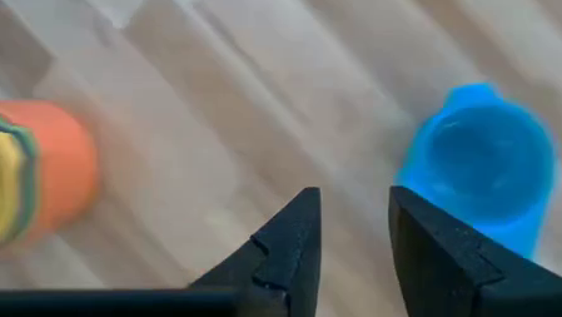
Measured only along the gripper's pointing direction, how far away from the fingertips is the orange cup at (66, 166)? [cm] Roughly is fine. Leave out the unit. 11
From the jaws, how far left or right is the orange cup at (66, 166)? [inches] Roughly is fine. left 6
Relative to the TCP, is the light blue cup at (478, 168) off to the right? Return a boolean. True
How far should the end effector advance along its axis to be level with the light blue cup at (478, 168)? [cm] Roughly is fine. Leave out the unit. 9
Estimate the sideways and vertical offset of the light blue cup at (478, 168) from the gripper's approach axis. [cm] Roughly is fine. right 7 / down 3
